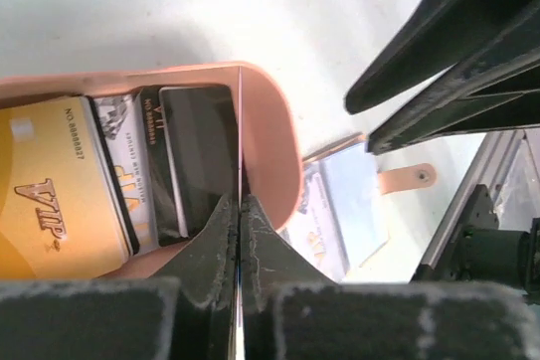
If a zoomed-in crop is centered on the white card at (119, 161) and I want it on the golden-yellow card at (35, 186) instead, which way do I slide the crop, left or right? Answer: Left
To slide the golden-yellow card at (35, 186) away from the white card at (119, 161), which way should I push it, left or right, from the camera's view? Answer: Left
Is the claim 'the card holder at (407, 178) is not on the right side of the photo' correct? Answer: No
